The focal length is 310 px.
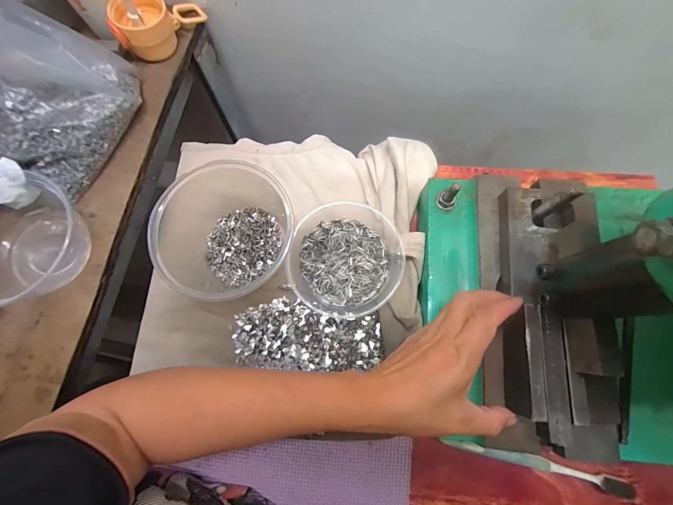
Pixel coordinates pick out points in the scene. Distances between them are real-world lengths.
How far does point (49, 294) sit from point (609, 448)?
0.555m

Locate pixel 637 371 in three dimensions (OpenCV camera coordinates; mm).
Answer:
(272, 108, 283)

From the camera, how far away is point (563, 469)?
0.311 meters

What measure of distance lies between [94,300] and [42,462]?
194 mm

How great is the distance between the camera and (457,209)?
332 mm

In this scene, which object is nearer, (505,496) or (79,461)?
(79,461)

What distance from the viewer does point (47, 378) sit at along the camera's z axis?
316mm

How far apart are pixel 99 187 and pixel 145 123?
0.320 ft

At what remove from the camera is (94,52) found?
341 mm

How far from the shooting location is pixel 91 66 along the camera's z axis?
1.118 ft

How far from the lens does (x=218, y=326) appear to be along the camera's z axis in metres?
0.350

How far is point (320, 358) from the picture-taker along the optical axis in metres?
0.326

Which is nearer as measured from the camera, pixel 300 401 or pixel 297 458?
pixel 300 401

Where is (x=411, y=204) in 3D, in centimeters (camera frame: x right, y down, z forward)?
(9.0, -5.8, 37.4)

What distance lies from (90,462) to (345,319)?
0.752 feet

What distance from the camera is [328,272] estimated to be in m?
0.335

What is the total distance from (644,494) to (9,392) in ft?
2.139

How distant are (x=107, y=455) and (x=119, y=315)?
0.267m

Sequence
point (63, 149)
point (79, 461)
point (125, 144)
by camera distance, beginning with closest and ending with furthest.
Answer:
point (79, 461)
point (63, 149)
point (125, 144)

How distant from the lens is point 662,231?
0.123 meters

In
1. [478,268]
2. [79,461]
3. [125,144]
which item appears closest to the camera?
[79,461]

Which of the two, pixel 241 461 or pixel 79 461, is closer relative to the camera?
pixel 79 461

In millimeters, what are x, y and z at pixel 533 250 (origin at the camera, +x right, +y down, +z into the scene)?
(180, -1, 286)
